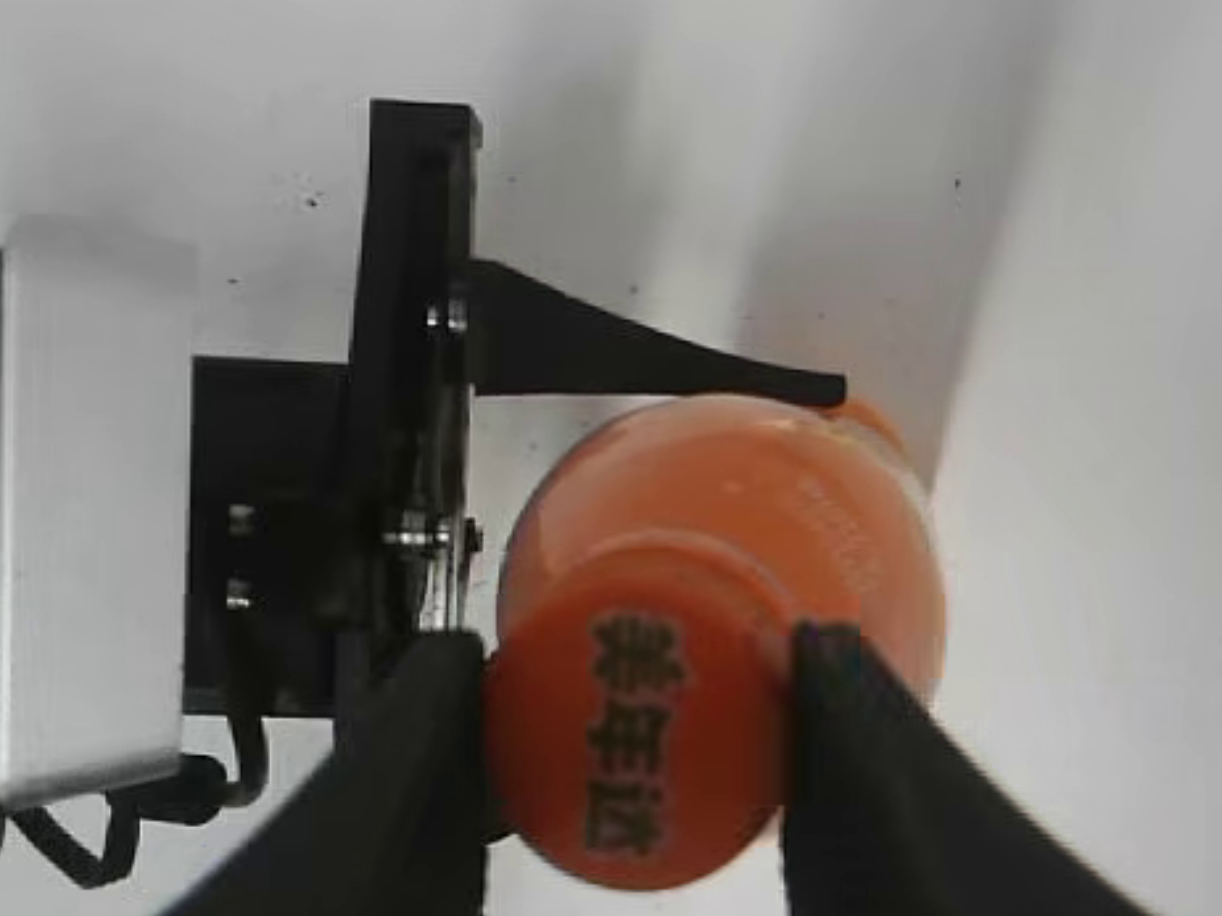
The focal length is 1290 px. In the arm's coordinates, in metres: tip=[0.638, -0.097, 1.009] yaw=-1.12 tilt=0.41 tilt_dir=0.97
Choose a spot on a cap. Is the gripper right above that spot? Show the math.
Cap: at (637, 743)
Going straight down, the gripper lands at: (642, 731)
Offset right in the image ≈ 0.000 m
Offset up in the image ≈ 0.001 m
Image right, in the arm's axes = (cos(yaw), sin(yaw)) = (cos(-1.12), sin(-1.12)) = (0.436, -0.900)
Image up, in the arm's axes = (-sin(yaw), cos(yaw)) = (0.900, 0.436)
Move = offset right × image right + offset up × image up = 0.000 × (0.436, -0.900) + 0.001 × (0.900, 0.436) = (0.001, 0.000) m
Goal = tip + move = (0.638, -0.097) + (0.001, 0.000) = (0.639, -0.097) m
Distance to move = √(0.001² + 0.000²) = 0.001 m
Lined up (within 0.02 m)? 0.001 < 0.02, so yes
